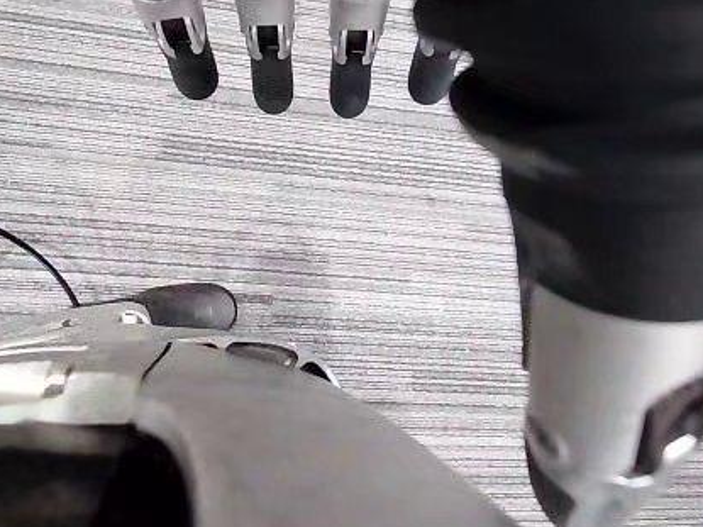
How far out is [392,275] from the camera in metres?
0.620

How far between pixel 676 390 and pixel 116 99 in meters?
0.597

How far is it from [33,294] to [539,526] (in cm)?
65.0

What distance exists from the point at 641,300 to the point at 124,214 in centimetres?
56.4

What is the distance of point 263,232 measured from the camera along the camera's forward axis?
0.585 metres

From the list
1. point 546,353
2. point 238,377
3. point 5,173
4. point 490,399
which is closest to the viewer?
point 546,353

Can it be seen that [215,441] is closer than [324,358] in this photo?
Yes

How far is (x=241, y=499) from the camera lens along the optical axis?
90mm

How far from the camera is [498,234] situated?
25.71 inches

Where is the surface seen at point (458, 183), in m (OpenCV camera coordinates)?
(0.133, -0.101, 0.642)

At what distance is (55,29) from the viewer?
0.532 meters

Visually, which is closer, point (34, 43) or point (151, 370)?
point (151, 370)

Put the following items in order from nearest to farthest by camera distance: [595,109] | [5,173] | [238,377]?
[595,109] → [238,377] → [5,173]

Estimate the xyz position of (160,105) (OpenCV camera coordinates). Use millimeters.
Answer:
(-216, -178, 558)

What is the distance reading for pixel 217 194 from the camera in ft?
1.879

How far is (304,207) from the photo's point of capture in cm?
59.6

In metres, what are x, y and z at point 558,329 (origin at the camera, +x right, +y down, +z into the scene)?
(0.030, 0.010, 0.077)

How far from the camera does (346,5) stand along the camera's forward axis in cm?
14.8

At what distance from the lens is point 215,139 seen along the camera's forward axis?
57.3cm

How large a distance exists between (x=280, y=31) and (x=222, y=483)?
0.436 ft

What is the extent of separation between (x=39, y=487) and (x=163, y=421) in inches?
1.02

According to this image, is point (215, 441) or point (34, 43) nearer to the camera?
point (215, 441)

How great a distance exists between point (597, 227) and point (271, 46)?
138mm
